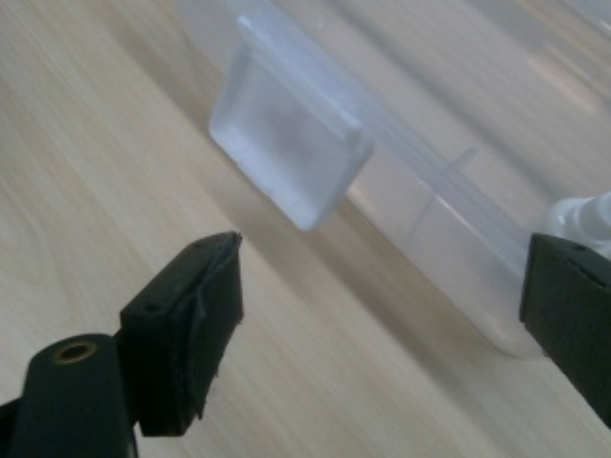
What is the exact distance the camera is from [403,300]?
0.699 feet

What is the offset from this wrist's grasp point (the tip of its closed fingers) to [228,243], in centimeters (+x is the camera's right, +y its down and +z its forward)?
(-3.6, -0.3, -1.6)

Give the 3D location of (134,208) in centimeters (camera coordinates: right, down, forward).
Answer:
(-9.4, -1.1, 23.8)

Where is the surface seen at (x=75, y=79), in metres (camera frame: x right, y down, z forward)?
(-0.140, -0.092, 0.267)

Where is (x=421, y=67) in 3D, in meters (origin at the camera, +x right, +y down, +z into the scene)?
(0.073, -0.102, 0.256)

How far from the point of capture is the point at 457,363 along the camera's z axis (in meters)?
0.202

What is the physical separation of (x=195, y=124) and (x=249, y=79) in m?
0.089

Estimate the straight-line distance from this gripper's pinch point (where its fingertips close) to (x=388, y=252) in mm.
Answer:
113

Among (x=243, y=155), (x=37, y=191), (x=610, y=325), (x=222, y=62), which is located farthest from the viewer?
(x=222, y=62)

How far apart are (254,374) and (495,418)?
119 mm

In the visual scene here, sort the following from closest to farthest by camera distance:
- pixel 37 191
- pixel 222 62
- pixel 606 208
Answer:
pixel 606 208
pixel 37 191
pixel 222 62

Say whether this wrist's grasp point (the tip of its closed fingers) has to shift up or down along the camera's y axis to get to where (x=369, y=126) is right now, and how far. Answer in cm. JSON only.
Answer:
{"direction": "up", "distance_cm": 4.1}

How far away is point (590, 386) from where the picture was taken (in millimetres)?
72

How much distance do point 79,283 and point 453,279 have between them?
7.74 inches

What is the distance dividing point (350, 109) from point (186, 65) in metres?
0.168

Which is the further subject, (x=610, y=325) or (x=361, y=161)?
(x=361, y=161)

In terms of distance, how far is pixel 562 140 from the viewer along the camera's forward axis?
0.772 ft

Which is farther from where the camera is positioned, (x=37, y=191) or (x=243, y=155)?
(x=37, y=191)

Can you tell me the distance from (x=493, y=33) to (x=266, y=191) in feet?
0.647

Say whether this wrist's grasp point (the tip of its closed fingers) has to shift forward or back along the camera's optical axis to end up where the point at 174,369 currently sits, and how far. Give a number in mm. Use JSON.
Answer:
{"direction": "back", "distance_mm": 41}

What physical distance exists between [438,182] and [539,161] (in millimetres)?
136

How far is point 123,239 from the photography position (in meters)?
0.233

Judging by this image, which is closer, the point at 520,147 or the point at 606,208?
the point at 606,208

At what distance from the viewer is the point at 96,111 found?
0.259 m

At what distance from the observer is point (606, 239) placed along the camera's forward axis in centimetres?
14.9

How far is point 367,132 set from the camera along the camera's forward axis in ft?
0.459

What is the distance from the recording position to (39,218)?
0.788 feet
